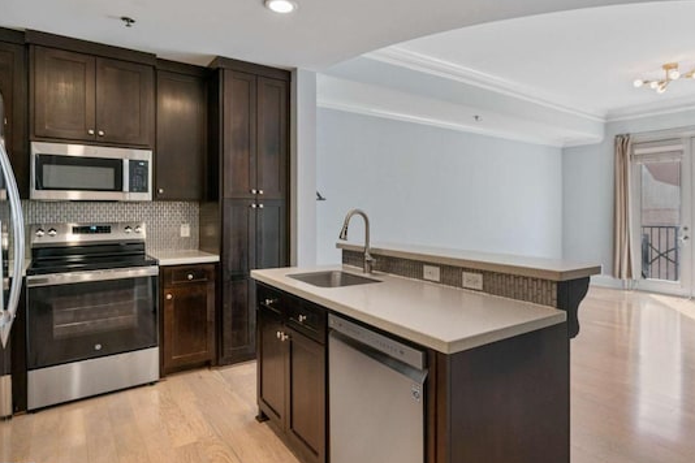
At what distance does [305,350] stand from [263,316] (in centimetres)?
53

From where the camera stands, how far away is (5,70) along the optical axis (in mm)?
2891

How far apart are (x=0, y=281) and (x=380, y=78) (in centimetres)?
324

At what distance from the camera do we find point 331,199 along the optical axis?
4926mm

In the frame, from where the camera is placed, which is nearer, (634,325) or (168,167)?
(168,167)

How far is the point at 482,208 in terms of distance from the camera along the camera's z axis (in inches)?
259

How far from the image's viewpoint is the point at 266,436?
2.53m

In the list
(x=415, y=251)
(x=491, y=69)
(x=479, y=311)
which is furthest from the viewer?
(x=491, y=69)

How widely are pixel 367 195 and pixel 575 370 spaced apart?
9.36 ft

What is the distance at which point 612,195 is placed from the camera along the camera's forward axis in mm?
6739

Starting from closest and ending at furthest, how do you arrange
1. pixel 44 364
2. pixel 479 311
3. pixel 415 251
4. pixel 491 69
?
pixel 479 311
pixel 415 251
pixel 44 364
pixel 491 69

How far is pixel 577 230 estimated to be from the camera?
24.4 ft

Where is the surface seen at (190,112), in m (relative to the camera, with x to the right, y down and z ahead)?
(-1.30, -0.99, 3.61)

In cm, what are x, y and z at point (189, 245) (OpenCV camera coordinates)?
(-141, 12, 395)

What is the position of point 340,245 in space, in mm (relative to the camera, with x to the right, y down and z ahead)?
(-43, 88, 2855)

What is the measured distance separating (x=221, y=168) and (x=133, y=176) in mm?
635

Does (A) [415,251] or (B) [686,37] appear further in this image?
(B) [686,37]

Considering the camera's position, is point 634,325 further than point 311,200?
Yes

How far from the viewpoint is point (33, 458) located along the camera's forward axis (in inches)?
94.1

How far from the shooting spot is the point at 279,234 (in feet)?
12.5

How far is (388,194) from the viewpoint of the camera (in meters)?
5.42

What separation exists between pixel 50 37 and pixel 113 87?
462 mm

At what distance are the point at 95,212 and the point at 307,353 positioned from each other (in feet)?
7.64
